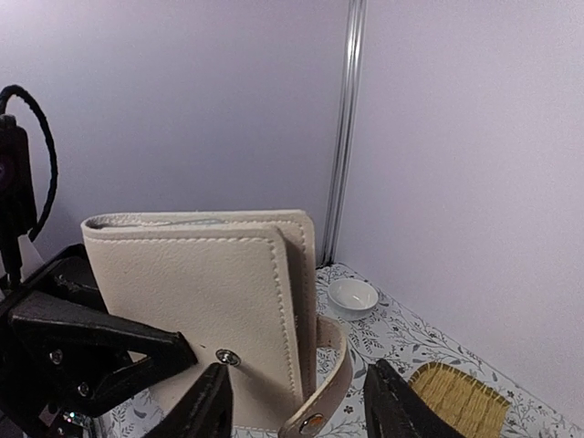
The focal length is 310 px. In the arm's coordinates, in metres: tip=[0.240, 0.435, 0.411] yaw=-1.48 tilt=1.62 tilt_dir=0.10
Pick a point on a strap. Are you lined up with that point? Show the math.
Strap: at (319, 408)
Where the gripper would land if it went straight down: (297, 377)
Error right in the picture ≈ 0.008 m
Error up in the picture ≈ -0.007 m
Picture right, in the arm's axes = (cos(yaw), sin(yaw)) = (cos(-1.48), sin(-1.48)) = (0.091, -0.996)
Picture up, in the arm's axes = (-sin(yaw), cos(yaw)) = (0.996, 0.091)
Move = error right × picture right + error up × picture up = 0.008 × (0.091, -0.996) + (-0.007) × (0.996, 0.091) = (-0.006, -0.009) m
New position = tip + move = (0.240, 0.435) + (-0.006, -0.009) = (0.234, 0.426) m
Length of the move = √((-0.006)² + (-0.009)²) = 0.011 m
Lined up (within 0.02 m)? 0.011 < 0.02, so yes
